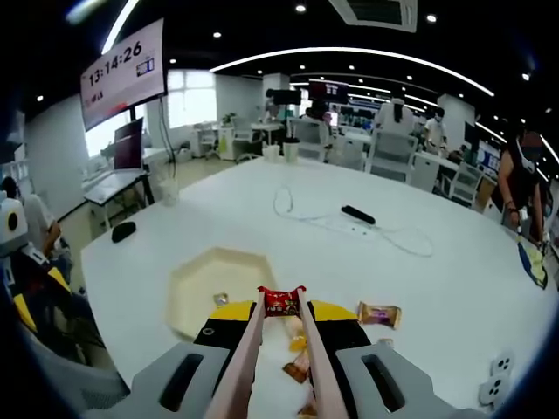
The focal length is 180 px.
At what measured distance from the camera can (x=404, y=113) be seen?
1.49m

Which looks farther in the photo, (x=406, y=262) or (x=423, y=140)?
(x=423, y=140)

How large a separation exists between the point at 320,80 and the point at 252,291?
9.441 ft

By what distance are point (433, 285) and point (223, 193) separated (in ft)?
2.37

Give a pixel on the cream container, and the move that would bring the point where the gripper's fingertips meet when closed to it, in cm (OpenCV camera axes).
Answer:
[218,288], offset (-12.8, 7.8, 18.1)

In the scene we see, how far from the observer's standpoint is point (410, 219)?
0.53m

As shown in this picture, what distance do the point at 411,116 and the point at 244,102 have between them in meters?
5.23

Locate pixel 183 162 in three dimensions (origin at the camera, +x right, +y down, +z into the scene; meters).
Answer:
(-2.448, -1.338, 4.010)

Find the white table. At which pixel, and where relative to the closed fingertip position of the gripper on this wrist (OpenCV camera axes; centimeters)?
(350, 245), offset (15.5, 1.6, 29.8)

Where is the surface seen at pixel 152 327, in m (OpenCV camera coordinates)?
(-0.227, 0.195, 0.219)

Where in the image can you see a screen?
(125, 62)

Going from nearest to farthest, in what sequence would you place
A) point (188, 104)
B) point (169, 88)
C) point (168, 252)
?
point (168, 252) < point (169, 88) < point (188, 104)

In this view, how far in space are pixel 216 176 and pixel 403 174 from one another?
164.8 centimetres

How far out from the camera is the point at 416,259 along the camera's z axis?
37.1 centimetres

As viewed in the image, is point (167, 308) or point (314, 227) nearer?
point (167, 308)

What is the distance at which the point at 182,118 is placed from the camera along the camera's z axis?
12.558 ft

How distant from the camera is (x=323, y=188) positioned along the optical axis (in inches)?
28.00

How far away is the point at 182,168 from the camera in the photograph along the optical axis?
358.7 centimetres

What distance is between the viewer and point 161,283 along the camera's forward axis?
0.31 metres

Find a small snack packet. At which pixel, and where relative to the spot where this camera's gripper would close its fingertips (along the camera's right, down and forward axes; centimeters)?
[281, 301], offset (-1.2, 0.5, -0.6)

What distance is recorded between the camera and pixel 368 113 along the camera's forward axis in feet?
15.62
